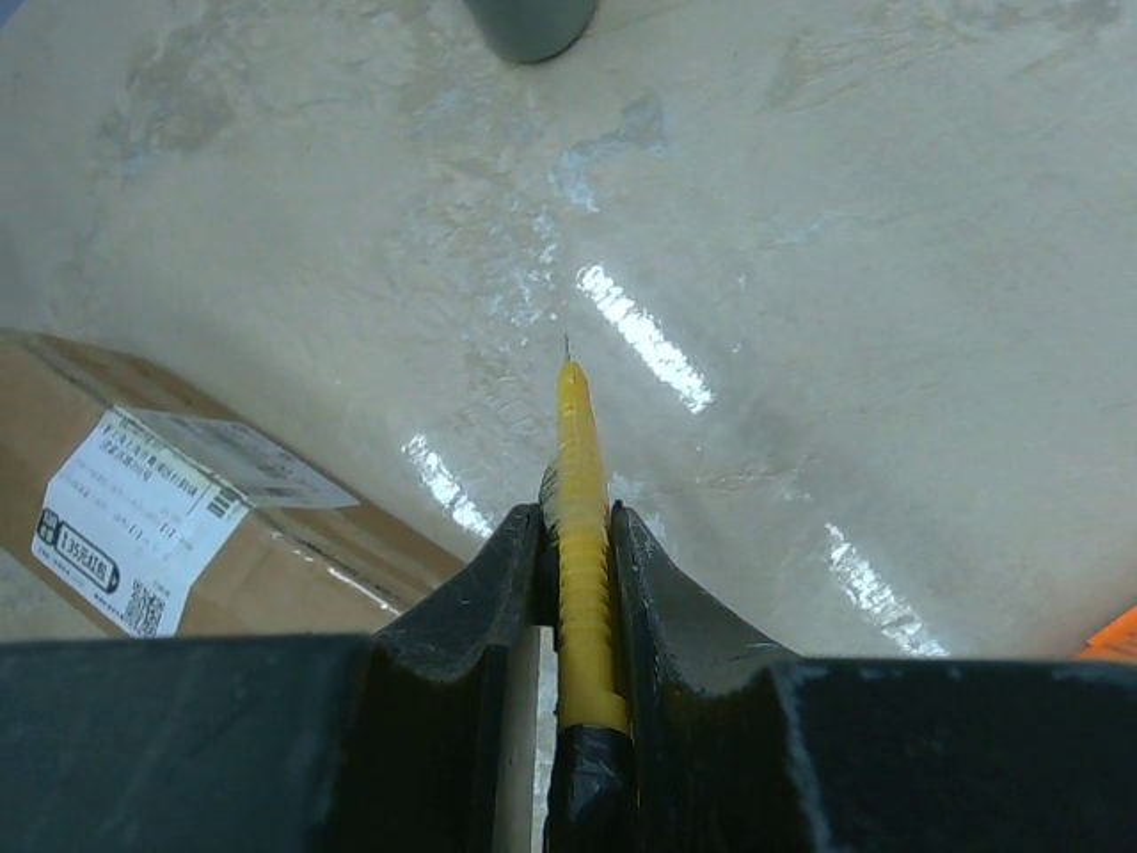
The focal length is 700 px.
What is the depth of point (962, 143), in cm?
26.0
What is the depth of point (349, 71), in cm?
34.2
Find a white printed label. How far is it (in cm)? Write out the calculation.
Pixel: (132, 525)
Opposite edges: (83, 596), (184, 456)
Size in pixels = sqrt((184 - 83)^2 + (596 - 456)^2) = 173 px
Actual size: about 6.4 cm
Depth = focal length * actual size / size in pixels = 700 * 6.4 / 173 = 25.9 cm
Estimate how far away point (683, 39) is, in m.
0.296
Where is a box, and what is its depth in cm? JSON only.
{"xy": [171, 519], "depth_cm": 24.0}
